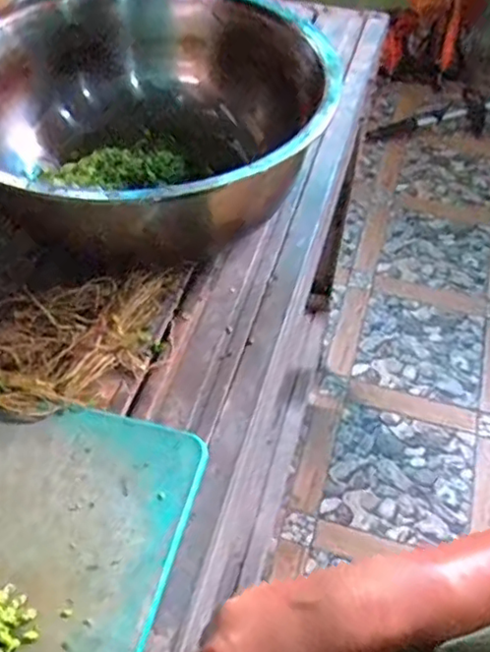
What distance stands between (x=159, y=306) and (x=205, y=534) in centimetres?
22.6

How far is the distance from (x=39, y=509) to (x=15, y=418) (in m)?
0.086

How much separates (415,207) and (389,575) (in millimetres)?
2060

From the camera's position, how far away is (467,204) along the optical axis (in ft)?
7.489

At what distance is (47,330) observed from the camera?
1.839 feet

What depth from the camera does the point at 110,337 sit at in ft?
1.812

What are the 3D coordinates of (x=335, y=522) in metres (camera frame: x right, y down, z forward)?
(0.205, 0.449, 1.424)

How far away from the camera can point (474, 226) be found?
2.201m

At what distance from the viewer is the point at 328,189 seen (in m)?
0.732

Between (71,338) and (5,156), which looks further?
(5,156)

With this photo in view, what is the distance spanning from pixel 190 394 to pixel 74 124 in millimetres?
346

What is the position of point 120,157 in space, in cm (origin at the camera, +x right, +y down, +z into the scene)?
(-13.8, -18.6, 69.3)

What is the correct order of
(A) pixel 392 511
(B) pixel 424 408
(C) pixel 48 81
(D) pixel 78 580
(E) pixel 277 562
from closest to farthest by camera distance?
(D) pixel 78 580 → (C) pixel 48 81 → (E) pixel 277 562 → (A) pixel 392 511 → (B) pixel 424 408

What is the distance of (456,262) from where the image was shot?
206.7 cm

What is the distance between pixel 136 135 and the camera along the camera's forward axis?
0.708 meters

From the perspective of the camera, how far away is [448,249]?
83.00 inches

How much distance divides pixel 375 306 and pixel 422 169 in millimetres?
801

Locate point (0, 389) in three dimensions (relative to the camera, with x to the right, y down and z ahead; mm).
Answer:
(-205, 54, 518)

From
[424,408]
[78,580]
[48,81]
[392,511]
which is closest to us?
[78,580]

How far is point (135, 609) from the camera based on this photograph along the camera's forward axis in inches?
16.38

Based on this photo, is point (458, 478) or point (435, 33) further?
point (435, 33)

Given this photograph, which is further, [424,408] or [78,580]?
[424,408]

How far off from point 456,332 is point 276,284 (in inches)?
53.79
